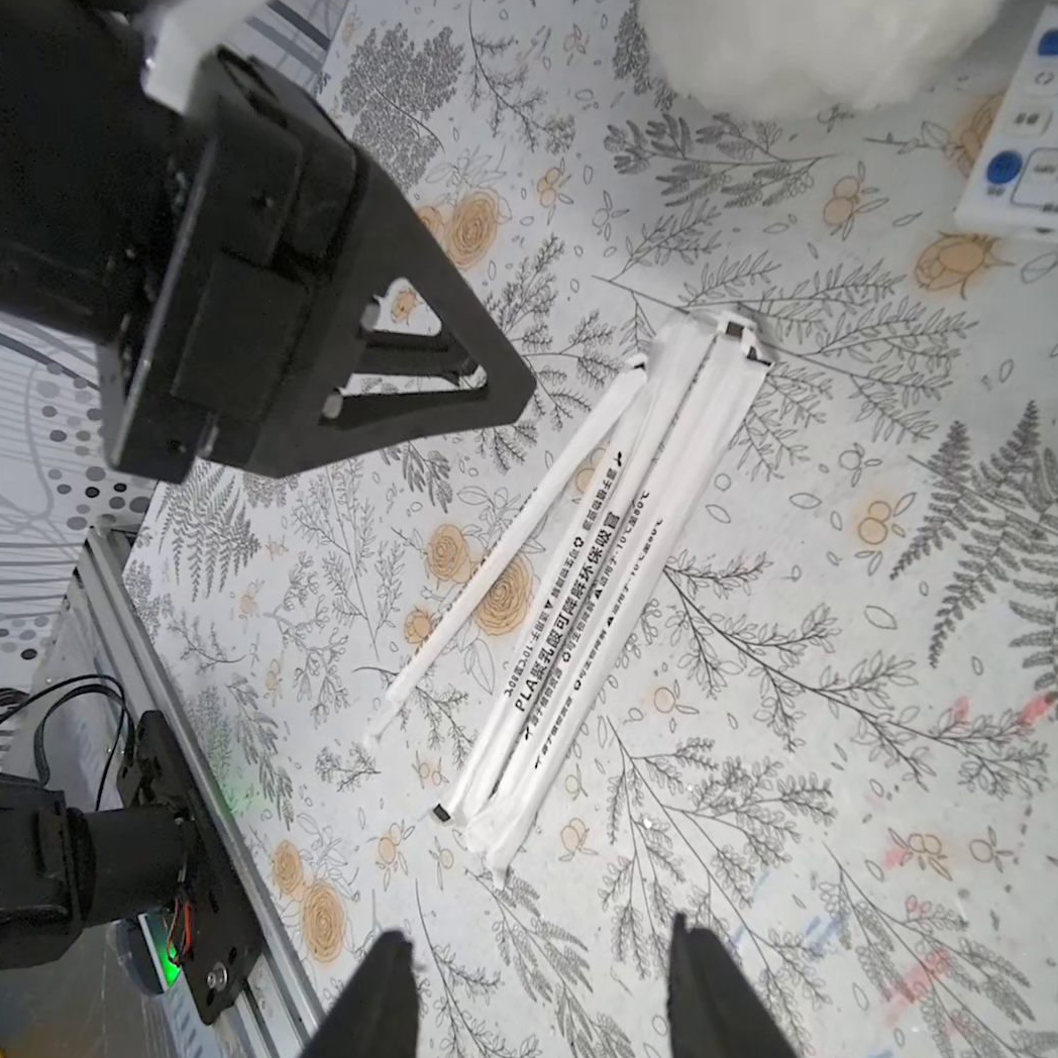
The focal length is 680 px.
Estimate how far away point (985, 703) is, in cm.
20.1
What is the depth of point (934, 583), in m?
0.212
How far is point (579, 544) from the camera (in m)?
0.288
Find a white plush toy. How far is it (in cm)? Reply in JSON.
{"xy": [758, 42], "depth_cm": 20.0}
